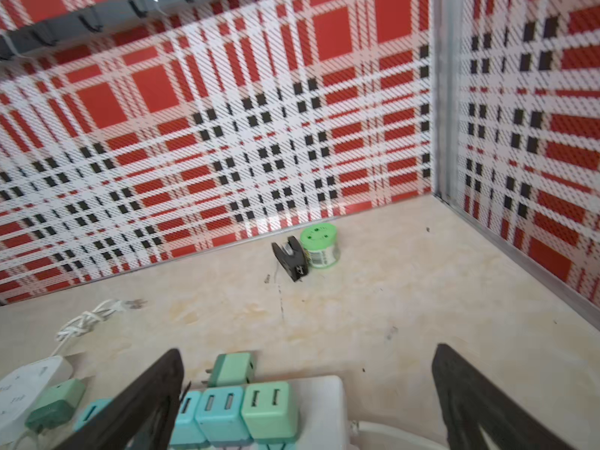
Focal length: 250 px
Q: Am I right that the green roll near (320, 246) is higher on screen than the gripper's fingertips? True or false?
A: true
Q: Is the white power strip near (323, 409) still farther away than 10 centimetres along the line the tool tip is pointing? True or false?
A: false
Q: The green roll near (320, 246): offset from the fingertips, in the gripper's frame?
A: 3.1 centimetres right; 14.4 centimetres down; 30.4 centimetres forward
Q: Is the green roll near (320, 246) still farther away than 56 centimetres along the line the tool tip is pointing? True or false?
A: false
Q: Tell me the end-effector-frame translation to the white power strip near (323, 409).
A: 1.9 centimetres right; 16.5 centimetres down; 7.3 centimetres forward
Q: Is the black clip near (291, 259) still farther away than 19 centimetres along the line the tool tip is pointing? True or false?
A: true
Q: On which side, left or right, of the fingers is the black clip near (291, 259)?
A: left
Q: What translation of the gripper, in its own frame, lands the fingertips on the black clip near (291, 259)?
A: 2.0 centimetres left; 17.5 centimetres down; 31.2 centimetres forward
